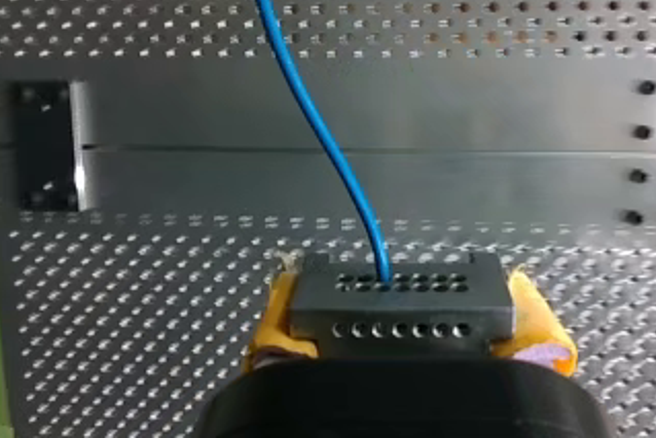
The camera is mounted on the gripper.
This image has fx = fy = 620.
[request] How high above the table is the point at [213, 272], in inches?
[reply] Its height is 0.0 inches.
